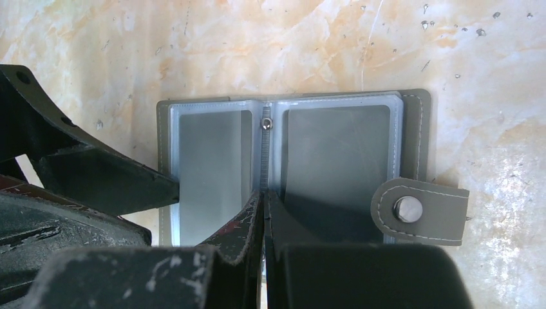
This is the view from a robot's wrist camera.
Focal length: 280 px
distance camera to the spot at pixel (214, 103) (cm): 16.2
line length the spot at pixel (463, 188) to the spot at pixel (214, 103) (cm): 13.0
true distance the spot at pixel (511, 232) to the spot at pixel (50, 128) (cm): 22.8
